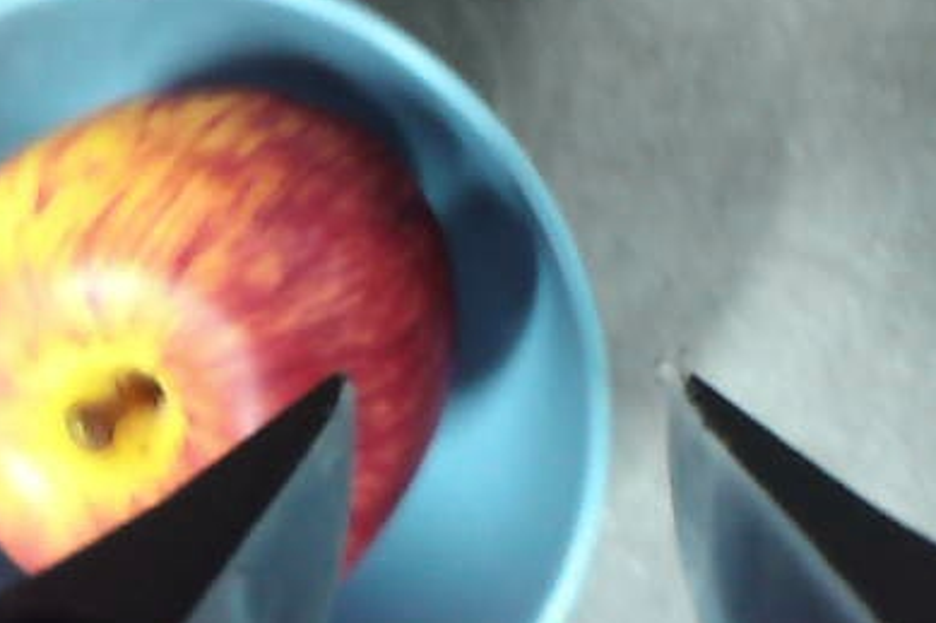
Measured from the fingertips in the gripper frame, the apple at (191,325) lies 4.2 cm left, 0.6 cm up and 0.8 cm forward.
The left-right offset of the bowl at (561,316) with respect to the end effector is 0.7 cm right.
